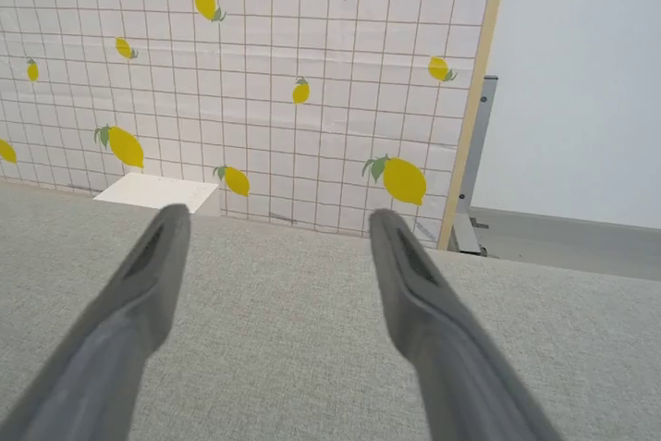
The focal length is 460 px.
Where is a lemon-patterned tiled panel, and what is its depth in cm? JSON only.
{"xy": [226, 33], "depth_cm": 83.3}
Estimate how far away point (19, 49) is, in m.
0.967
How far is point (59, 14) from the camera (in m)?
0.905
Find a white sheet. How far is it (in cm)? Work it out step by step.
Location: (158, 190)
Endpoints: (110, 185), (215, 200)
Size in the image = √((215 − 110)² + (200 − 185)²) = 106 px
Physical size ≈ 23.1 cm
Distance from the camera = focal length × physical size ÷ size in the image = 460 × 23.1 ÷ 106 = 100.2 cm
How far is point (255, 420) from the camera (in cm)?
21.8
